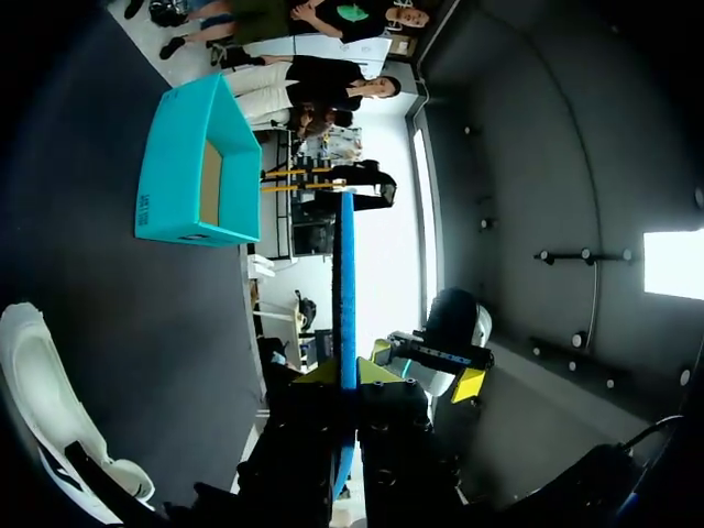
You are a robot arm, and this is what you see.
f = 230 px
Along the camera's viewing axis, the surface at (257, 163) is 0.6 m out.
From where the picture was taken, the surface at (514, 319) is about 2.3 m away.
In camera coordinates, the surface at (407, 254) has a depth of 3.2 m.
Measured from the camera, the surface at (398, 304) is 3.2 m away.
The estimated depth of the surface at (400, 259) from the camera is 3.2 m.
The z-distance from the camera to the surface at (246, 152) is 0.6 m.
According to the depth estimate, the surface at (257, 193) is 0.6 m from the camera.
